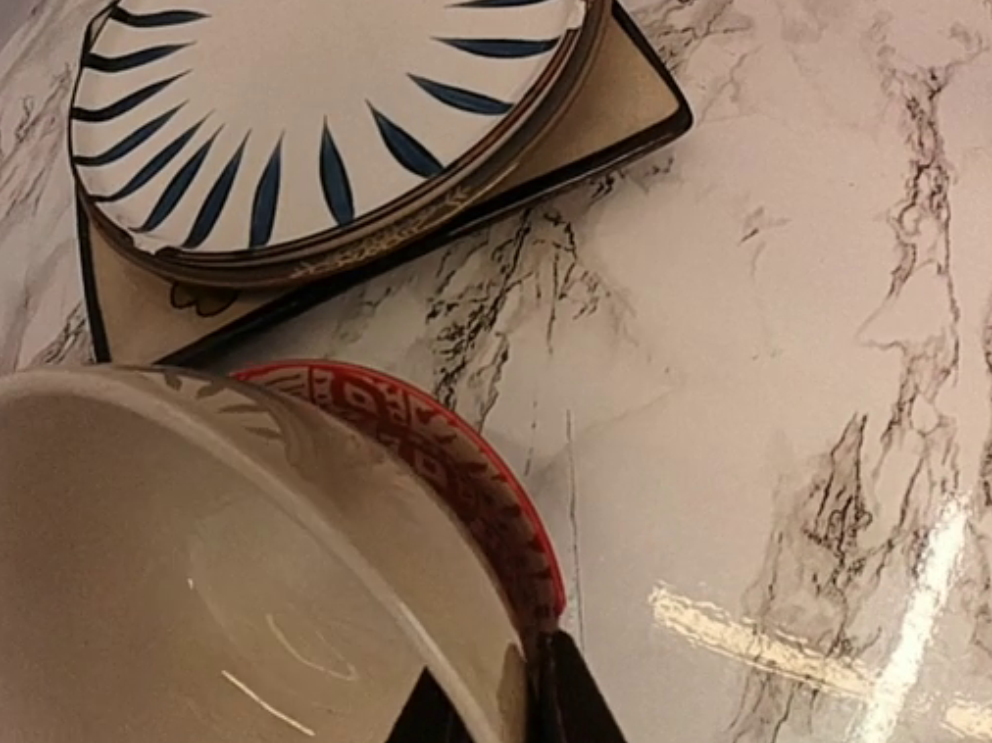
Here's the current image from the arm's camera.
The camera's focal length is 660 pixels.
- claw tip to the striped plate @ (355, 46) distance: 19.2cm.
- the red bowl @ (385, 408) observed depth: 13.2cm.
- Tool tip up/down in camera frame to the red bowl: Up.
- fingertip-to-red bowl lateral offset: Left: 2.5cm.
